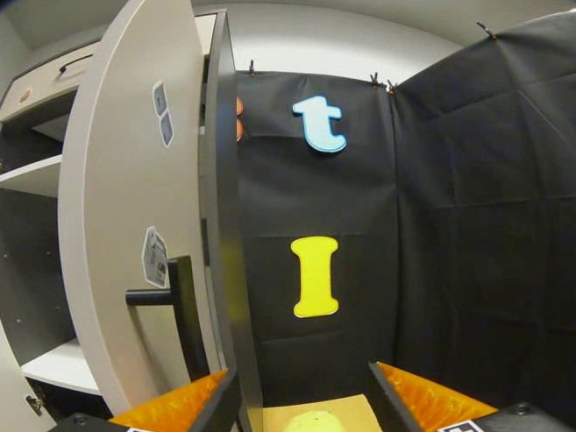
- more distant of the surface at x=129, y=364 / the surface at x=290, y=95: The surface at x=290, y=95
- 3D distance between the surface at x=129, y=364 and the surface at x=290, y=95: 125.2 centimeters
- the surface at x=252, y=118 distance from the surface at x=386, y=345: 122.9 centimeters
